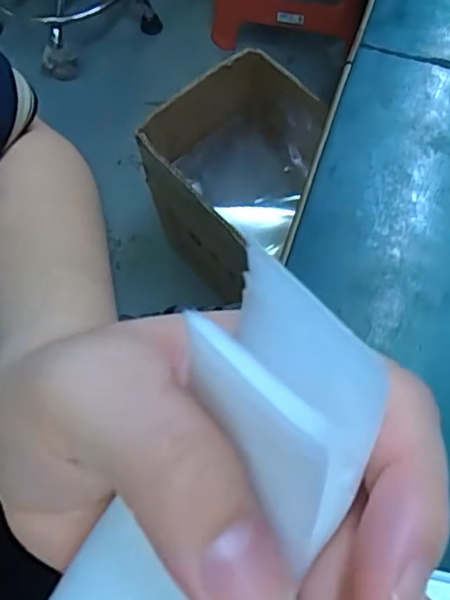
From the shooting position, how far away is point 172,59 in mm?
1297

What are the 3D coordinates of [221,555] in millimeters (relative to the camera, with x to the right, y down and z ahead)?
(1, 41, 111)

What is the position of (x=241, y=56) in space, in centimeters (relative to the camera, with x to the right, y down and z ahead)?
(2.4, -36.1, 83.8)

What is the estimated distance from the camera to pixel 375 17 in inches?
15.80

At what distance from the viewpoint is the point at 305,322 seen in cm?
10.8

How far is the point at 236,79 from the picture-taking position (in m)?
0.853

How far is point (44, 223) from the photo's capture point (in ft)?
0.891

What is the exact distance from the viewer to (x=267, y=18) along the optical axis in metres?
1.157

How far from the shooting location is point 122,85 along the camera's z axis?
4.332 ft

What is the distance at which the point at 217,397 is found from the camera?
12.2 centimetres

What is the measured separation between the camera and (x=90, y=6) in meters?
1.246

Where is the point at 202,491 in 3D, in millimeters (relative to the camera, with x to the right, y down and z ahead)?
(-3, 31, 112)
